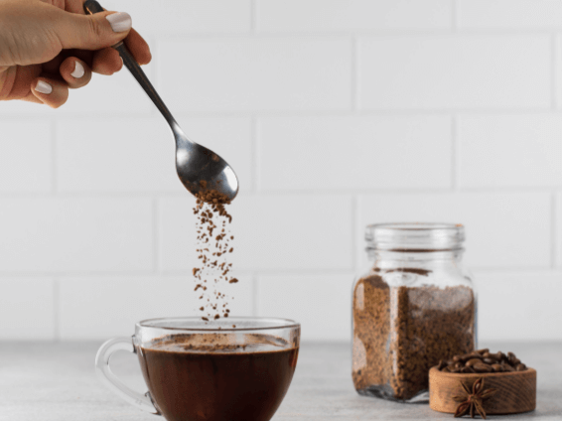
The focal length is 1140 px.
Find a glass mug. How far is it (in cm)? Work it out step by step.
Pixel: (209, 372)
Edge pixels: (97, 372), (292, 372)
Span in the image = 292 − 97 = 195 px
Actual span ≈ 11.7 cm
Distance from the camera = focal length × actual span ÷ span in the image = 1140 × 11.7 ÷ 195 = 68.4 cm
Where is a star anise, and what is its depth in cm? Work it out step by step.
Pixel: (473, 399)
Edge pixels: (457, 416), (484, 388)
Span in the image = √((484 − 457)² + (416 − 388)²) = 39 px
Actual span ≈ 2.5 cm
Distance from the camera = focal length × actual span ÷ span in the image = 1140 × 2.5 ÷ 39 = 73.1 cm
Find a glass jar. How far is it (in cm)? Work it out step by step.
Pixel: (411, 309)
Edge pixels: (391, 398), (429, 223)
Span in the image = √((429 − 391)² + (398 − 223)²) = 179 px
Actual span ≈ 12.5 cm
Distance from the camera = focal length × actual span ÷ span in the image = 1140 × 12.5 ÷ 179 = 79.6 cm
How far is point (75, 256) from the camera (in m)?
1.096
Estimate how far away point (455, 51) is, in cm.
107.6
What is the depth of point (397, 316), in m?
0.790
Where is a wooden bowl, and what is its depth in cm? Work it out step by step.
Pixel: (496, 403)
Edge pixels: (429, 389), (534, 391)
Span in the image = √((534 − 429)² + (391 − 389)²) = 105 px
Actual span ≈ 7.0 cm
Distance from the camera = focal length × actual span ÷ span in the image = 1140 × 7.0 ÷ 105 = 76.0 cm
